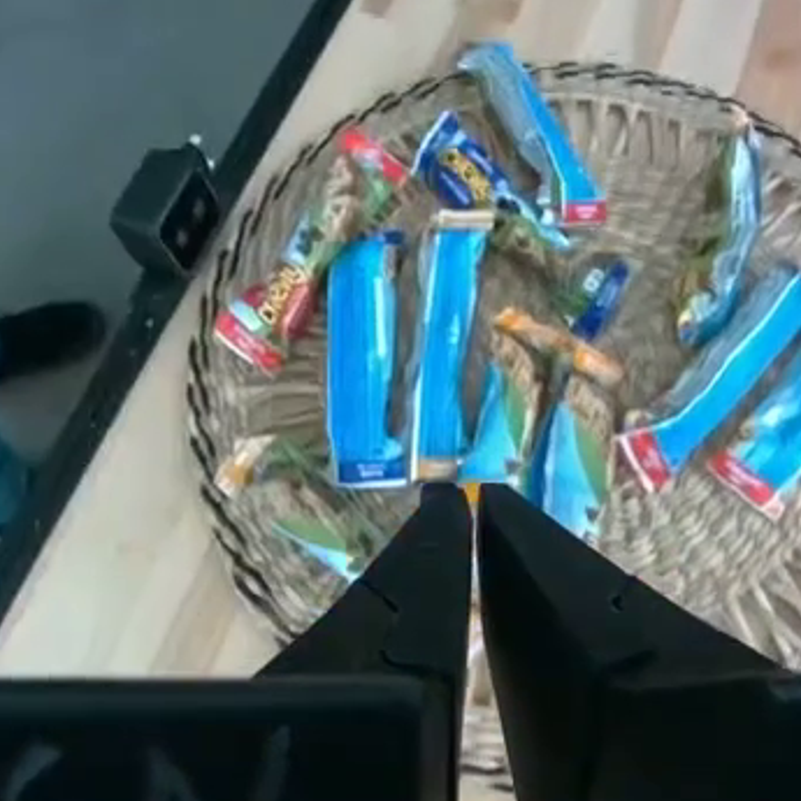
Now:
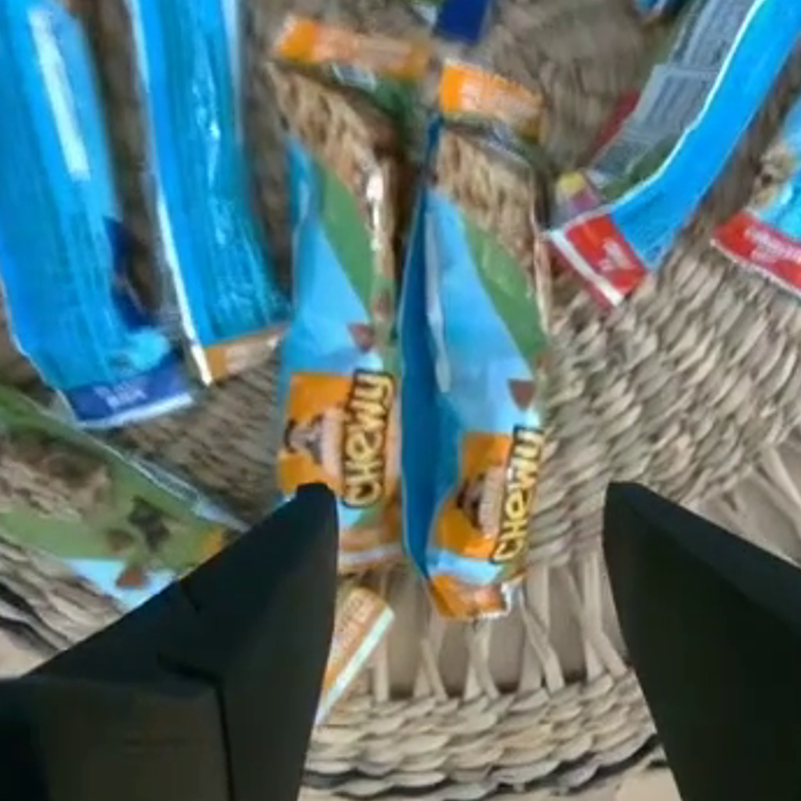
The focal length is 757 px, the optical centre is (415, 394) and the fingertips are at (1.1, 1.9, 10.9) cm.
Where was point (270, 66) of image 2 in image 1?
[491, 327]
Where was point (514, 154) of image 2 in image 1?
[606, 395]
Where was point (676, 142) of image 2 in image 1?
[690, 402]
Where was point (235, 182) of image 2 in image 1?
[459, 378]
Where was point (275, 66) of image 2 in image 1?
[493, 328]
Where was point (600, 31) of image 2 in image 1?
[659, 349]
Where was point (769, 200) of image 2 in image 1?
[740, 447]
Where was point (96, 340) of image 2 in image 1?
[371, 437]
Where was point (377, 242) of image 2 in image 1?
[527, 422]
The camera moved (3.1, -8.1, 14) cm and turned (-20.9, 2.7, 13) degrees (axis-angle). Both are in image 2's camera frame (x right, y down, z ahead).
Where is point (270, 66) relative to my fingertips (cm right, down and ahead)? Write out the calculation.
Same point in image 1: (491, 327)
Lens distortion: small
With the camera's turn undone = (491, 327) rotated by (20.9, -2.7, -13) degrees = (409, 15)
Shift in x = 409 - 270 = 139 px
Pixels from centre = 409 - 415 = -6 px
Depth = (focal length × move right - pixels from centre × move ahead) / shift = (757 × 3.1 - (-6) × 14) / 139 = (2346.7 - (-84)) / 139 = 2430.7 / 139 = 17.5 cm
Right of the camera = (x - centre x) × depth / focal length = (270 - 415) × 17.5 / 757 = -3.4 cm
Down from the camera = (y - centre y) × depth / focal length = (66 - 394) × 17.5 / 757 = -7.6 cm
Offset = (right, down, depth) - fingertips = (-3.4, -7.6, 17.5) - (1.1, 1.9, 10.9) = (-4.5, -9.5, 6.6) cm
Between the fingers? no
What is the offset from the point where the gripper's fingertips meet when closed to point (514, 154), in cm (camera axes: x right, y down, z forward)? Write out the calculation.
Same point in image 1: (606, 395)
Lens distortion: small
With the camera's turn undone = (606, 395) rotated by (20.9, -2.7, -13) degrees = (544, 66)
Shift in y = 66 - 154 = -88 px
Pixels from centre = 66 - 394 = -328 px
Depth = (focal length × move down - pixels from centre × move ahead) / shift = (757 × (-8.1) - (-328) × 14) / (-88) = (-6131.7 - (-4592)) / (-88) = -1539.7 / (-88) = 17.5 cm
Right of the camera = (x - centre x) × depth / focal length = (514 - 415) × 17.5 / 757 = 2.3 cm
Down from the camera = (y - centre y) × depth / focal length = (154 - 394) × 17.5 / 757 = -5.5 cm
Offset = (right, down, depth) - fingertips = (2.3, -5.5, 17.5) - (1.1, 1.9, 10.9) = (1.2, -7.4, 6.6) cm
Between the fingers? no
